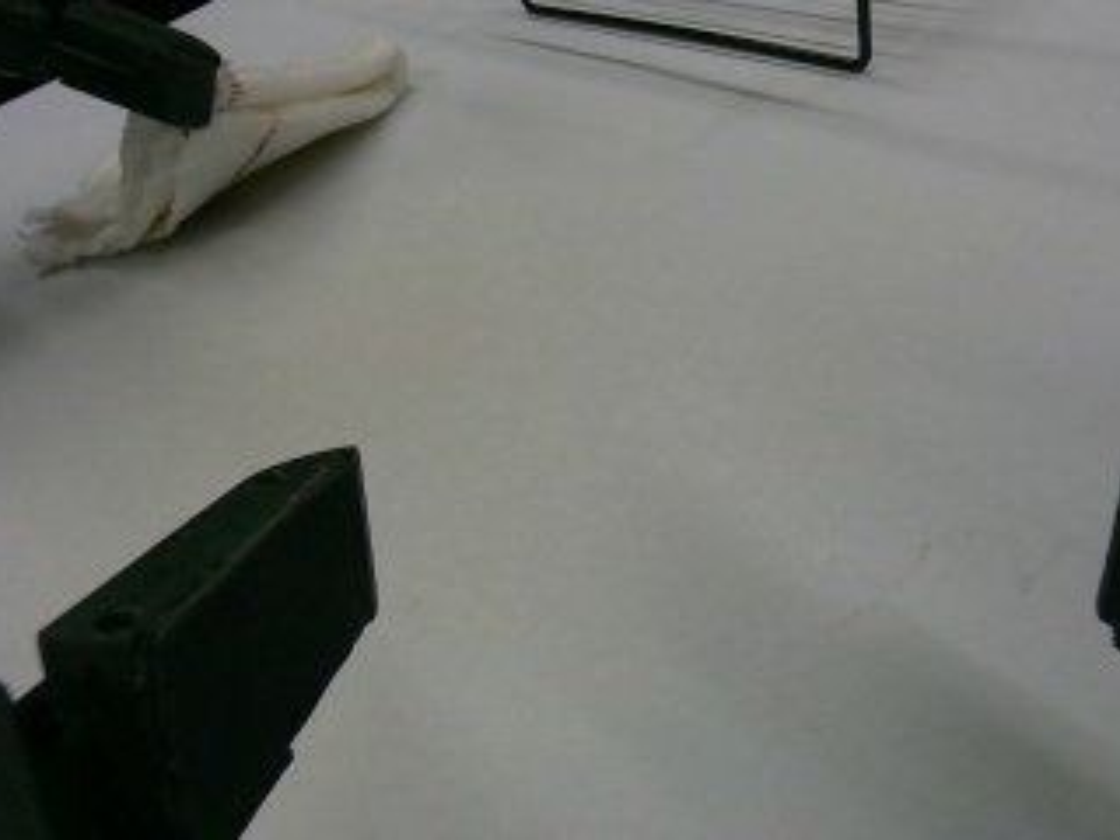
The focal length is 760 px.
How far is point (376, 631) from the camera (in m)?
0.17
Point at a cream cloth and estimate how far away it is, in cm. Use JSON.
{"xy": [285, 103], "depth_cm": 29.6}
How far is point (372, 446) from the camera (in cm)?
20.2
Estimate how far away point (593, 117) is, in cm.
29.4
